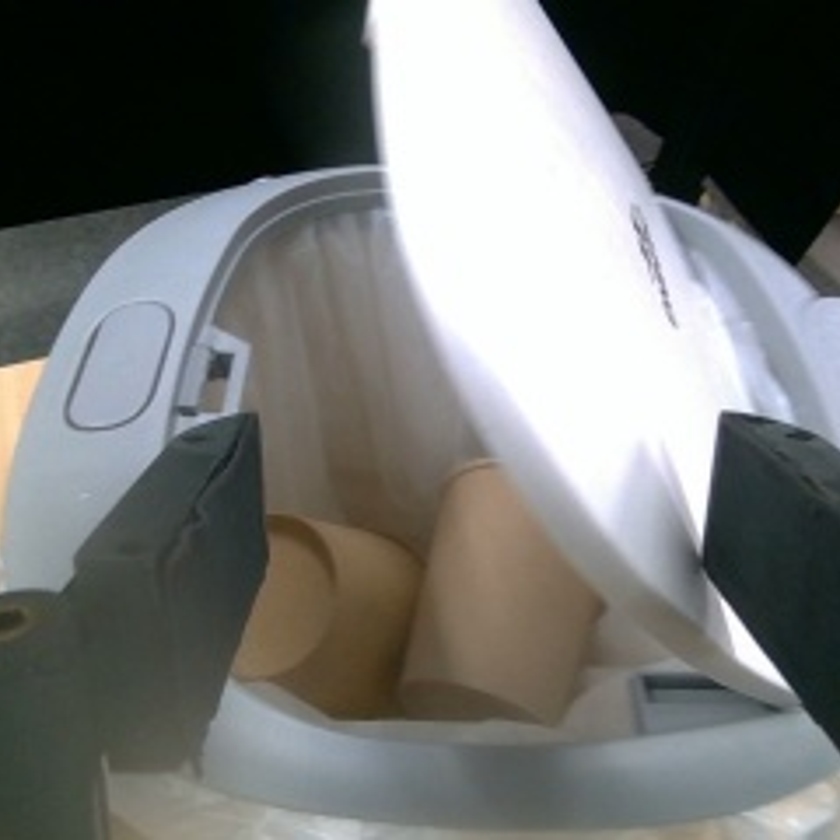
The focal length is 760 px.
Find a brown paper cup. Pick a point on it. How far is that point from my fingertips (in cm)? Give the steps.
Where the fingertips would meet: at (478, 478), depth ~ 11.2 cm
Brown paper cup: at (509, 607), depth ~ 24.5 cm
Ahead = object depth - fingertip depth = 24.5 - 11.2 = 13.3 cm
Right of the fingertips ~ 2.1 cm
Down from the fingertips ~ 5.1 cm
Distance = sqrt(ahead**2 + right**2 + down**2) = sqrt(13.3**2 + 2.1**2 + 5.1**2) = 14.4 cm
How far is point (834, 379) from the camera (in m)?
0.183
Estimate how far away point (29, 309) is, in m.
1.474
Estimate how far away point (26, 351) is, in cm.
140.8
